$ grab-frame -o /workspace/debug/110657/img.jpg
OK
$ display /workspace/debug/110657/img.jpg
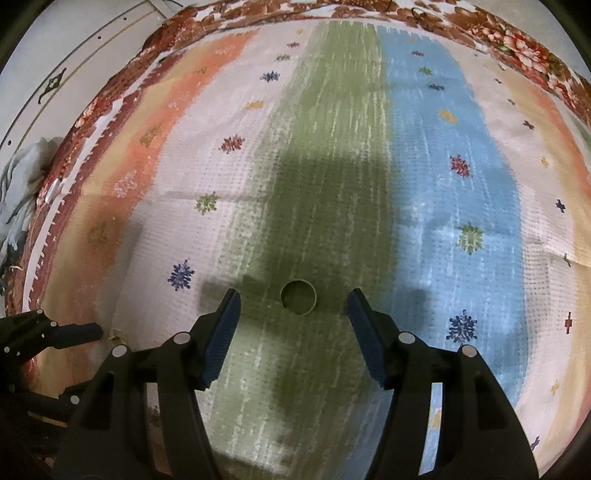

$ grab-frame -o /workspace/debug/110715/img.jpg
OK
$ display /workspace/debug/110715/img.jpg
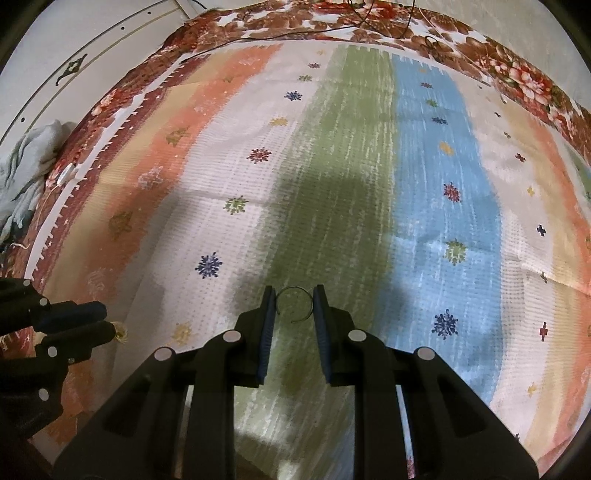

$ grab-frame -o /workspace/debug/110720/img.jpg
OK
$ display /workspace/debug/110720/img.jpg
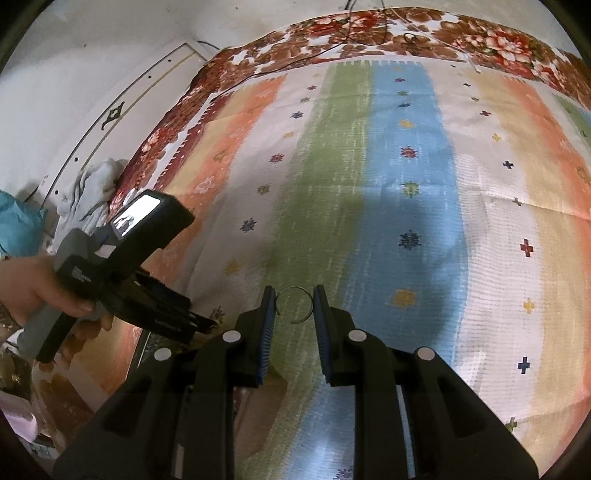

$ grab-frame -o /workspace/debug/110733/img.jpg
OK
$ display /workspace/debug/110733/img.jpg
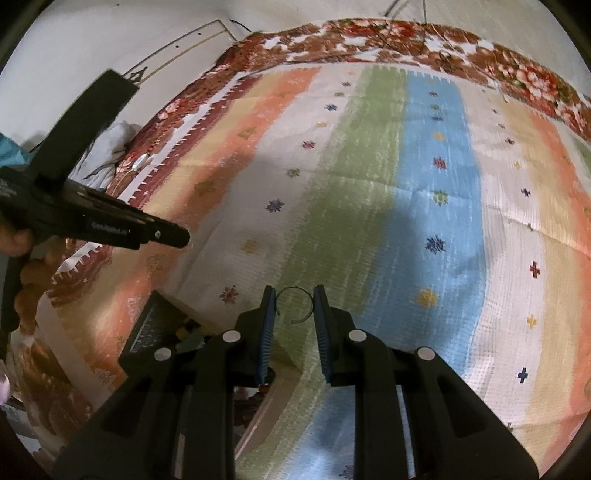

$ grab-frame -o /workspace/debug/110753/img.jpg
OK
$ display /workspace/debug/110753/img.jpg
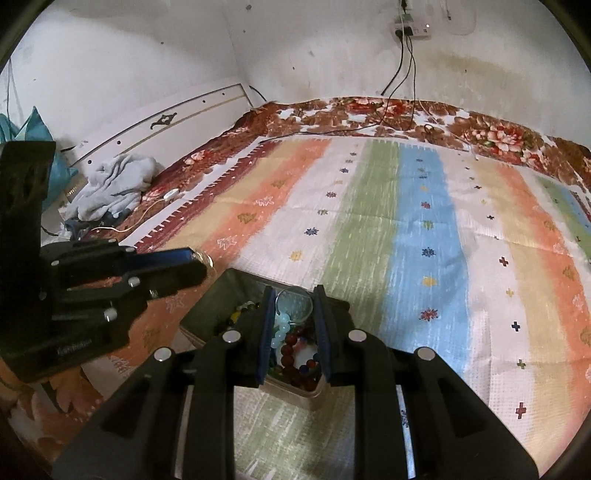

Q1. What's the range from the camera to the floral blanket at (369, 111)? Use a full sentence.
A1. Measured from the camera, the floral blanket at (369, 111) is 85.9 centimetres away.

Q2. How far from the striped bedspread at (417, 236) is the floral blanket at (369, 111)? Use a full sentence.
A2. The distance of the floral blanket at (369, 111) from the striped bedspread at (417, 236) is about 79.1 centimetres.

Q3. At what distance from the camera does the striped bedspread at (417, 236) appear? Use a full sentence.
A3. Relative to the camera, the striped bedspread at (417, 236) sits at a depth of 32.3 centimetres.

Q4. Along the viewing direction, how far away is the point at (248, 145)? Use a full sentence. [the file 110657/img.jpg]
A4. The depth of the point at (248, 145) is 17.7 centimetres.

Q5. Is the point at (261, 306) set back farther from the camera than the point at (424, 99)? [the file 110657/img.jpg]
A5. No.

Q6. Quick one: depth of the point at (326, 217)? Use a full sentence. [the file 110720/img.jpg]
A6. The point at (326, 217) appears at a camera distance of 24.9 centimetres.

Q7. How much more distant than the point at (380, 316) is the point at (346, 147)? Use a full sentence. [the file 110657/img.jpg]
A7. The range offset of the point at (346, 147) beyond the point at (380, 316) is 7.2 centimetres.

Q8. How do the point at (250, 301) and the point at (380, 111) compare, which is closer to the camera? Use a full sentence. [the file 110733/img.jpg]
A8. In the comparison between the point at (250, 301) and the point at (380, 111), the closer to the camera is the point at (250, 301).

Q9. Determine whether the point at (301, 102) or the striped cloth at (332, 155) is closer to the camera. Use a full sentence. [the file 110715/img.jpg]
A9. Of the point at (301, 102) and the striped cloth at (332, 155), the shallower in depth is the striped cloth at (332, 155).

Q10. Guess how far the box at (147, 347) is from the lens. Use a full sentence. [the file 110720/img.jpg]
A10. The box at (147, 347) sits 18.1 centimetres from the camera.

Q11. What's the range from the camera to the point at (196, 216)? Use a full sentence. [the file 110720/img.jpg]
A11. The point at (196, 216) lies at roughly 33.4 centimetres from the camera.

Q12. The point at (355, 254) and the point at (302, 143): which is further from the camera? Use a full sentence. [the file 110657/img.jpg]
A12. Between the point at (355, 254) and the point at (302, 143), the more distant from the lens is the point at (302, 143).

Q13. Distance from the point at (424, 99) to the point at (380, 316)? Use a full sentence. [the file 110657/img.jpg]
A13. A straight line from the point at (380, 316) to the point at (424, 99) would be 21.3 centimetres long.

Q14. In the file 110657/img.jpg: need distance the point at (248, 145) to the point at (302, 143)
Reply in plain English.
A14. Straight-line distance, the point at (248, 145) to the point at (302, 143): 4.6 centimetres.

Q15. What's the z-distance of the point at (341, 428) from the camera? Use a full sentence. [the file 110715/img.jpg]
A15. Measured from the camera, the point at (341, 428) is 11.2 centimetres away.

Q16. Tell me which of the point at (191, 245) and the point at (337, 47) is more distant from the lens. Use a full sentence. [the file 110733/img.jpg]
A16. Between the point at (191, 245) and the point at (337, 47), the object deeper in the scene is the point at (337, 47).

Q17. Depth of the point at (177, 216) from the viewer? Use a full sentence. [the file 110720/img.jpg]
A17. The point at (177, 216) is at a depth of 15.5 centimetres.

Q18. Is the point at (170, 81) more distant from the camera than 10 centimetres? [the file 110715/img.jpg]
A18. Yes.

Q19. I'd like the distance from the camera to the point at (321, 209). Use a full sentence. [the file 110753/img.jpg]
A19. The point at (321, 209) is at a depth of 41.8 centimetres.

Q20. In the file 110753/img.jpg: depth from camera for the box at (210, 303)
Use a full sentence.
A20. The camera is separated from the box at (210, 303) by 22.3 centimetres.

